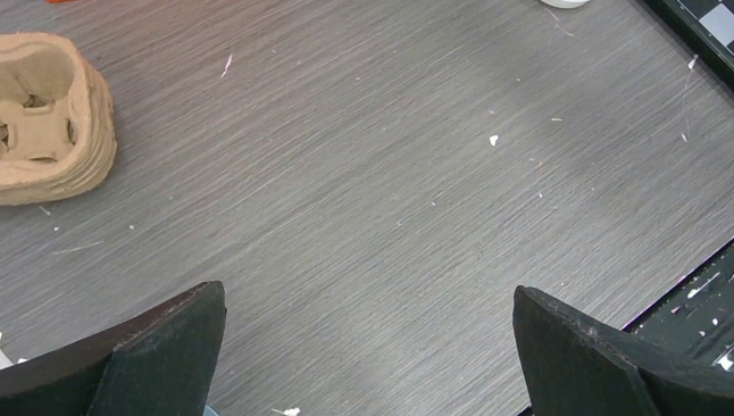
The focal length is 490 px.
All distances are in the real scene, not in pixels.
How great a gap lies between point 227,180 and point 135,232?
0.265ft

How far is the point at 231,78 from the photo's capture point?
430 millimetres

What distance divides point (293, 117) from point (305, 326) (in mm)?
176

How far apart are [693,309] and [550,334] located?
1.216 ft

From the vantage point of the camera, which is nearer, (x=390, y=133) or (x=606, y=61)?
(x=390, y=133)

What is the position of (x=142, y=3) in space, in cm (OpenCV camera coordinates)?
(-19.8, -18.0, 44.5)

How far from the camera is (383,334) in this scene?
374 millimetres

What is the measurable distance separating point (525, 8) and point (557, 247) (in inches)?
9.34

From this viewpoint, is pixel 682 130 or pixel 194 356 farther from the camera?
pixel 682 130

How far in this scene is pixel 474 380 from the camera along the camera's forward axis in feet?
1.212

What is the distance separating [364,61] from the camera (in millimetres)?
447

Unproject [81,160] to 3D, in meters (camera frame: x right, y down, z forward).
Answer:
(-0.187, -0.031, 0.324)

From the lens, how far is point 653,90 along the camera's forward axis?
18.34 inches

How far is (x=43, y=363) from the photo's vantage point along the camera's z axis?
8.6 centimetres

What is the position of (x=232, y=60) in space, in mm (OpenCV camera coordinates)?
(-117, -127, 435)

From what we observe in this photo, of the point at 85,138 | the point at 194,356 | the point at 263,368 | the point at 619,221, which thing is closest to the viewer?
the point at 194,356

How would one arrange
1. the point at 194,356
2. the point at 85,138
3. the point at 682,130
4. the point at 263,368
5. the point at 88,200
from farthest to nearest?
the point at 682,130
the point at 88,200
the point at 263,368
the point at 85,138
the point at 194,356

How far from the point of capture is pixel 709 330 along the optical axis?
1.299ft

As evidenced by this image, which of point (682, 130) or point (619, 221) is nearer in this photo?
point (619, 221)

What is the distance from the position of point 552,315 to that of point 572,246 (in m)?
0.323

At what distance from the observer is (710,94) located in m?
0.470

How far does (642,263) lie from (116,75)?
1.555 feet

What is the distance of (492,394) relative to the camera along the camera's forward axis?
14.45 inches
